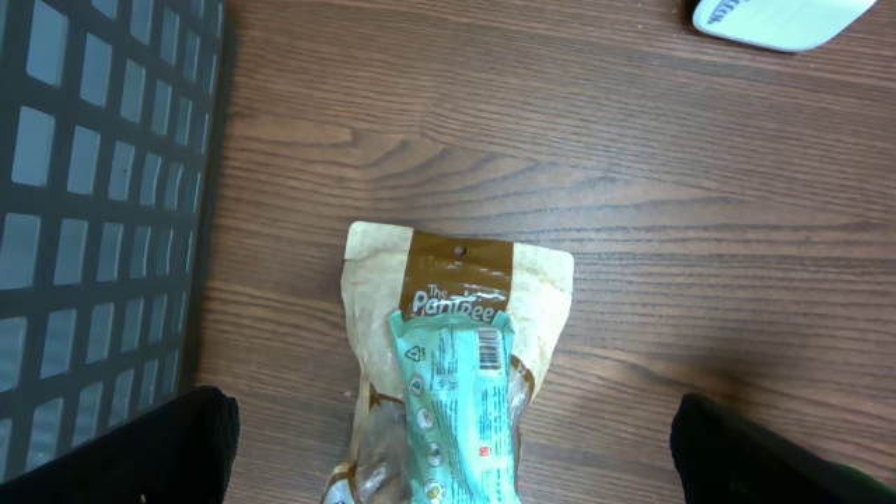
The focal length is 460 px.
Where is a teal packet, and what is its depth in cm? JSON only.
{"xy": [452, 347], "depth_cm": 26.6}
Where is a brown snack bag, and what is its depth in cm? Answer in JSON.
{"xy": [422, 273], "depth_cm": 29.3}
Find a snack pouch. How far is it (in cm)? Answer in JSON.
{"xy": [462, 286], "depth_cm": 29.1}
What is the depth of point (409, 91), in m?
0.318
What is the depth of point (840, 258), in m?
0.310
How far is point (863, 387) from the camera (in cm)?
30.9
